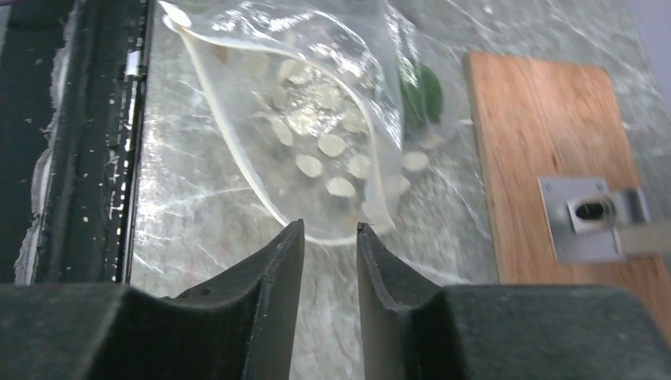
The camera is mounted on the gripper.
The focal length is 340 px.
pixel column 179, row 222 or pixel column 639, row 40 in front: Pixel column 179, row 222
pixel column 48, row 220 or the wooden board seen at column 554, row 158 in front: Pixel column 48, row 220
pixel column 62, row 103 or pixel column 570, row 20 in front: Pixel column 62, row 103
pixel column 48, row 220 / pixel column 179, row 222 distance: 105 mm
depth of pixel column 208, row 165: 340 mm
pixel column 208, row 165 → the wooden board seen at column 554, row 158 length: 401 mm
